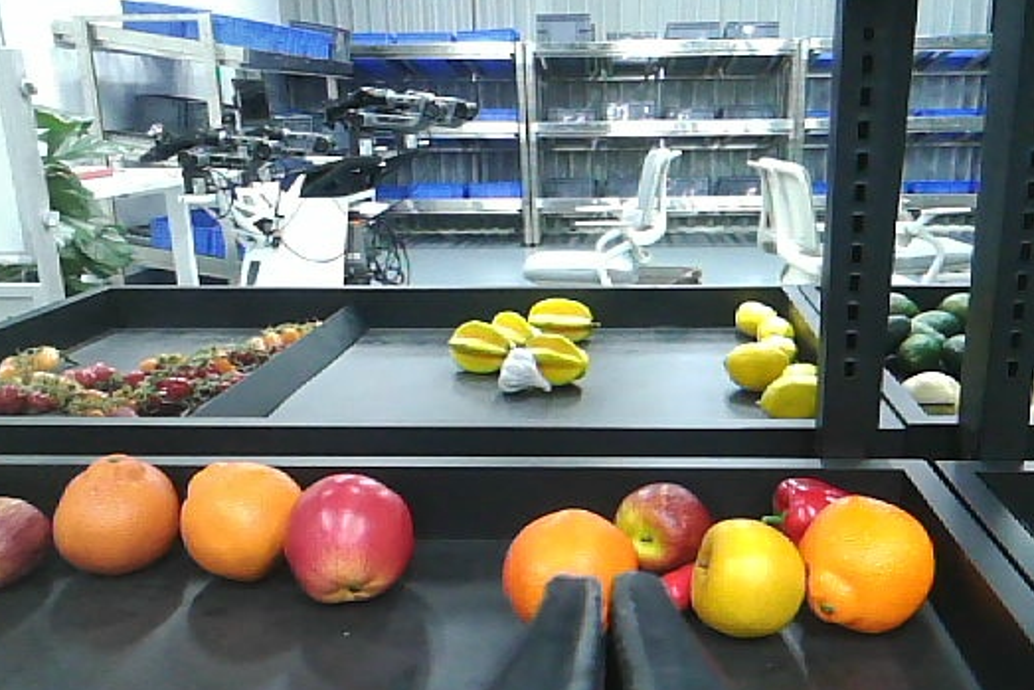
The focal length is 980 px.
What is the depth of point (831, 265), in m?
0.82
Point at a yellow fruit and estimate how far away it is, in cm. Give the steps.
Position in the image: (754, 364)
Endpoints: (736, 382), (774, 344)
Size in the image = √((774 - 736)² + (382 - 344)²) = 54 px
True size ≈ 6.9 cm
Distance = focal length × true size / size in the image = 980 × 6.9 / 54 = 125.2 cm
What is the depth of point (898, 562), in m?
0.68
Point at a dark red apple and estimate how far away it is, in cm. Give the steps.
Position in the image: (10, 530)
Endpoints: (12, 499), (12, 582)
Size in the image = 582 - 499 = 83 px
True size ≈ 6.7 cm
Distance = focal length × true size / size in the image = 980 × 6.7 / 83 = 79.1 cm
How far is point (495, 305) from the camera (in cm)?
165.8
